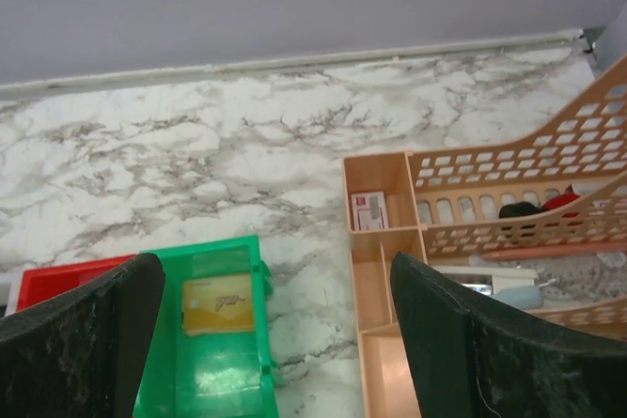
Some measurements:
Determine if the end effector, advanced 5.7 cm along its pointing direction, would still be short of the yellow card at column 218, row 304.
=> yes
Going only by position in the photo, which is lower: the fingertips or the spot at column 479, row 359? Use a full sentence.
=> In the photo, the spot at column 479, row 359 appears lower than the fingertips.
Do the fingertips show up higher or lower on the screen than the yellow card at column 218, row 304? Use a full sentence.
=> In the shot, the fingertips appear higher than the yellow card at column 218, row 304.
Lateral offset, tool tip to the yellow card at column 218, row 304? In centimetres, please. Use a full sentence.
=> The side-to-side move that centers the gripper on the yellow card at column 218, row 304 is 6.9 cm to the left.
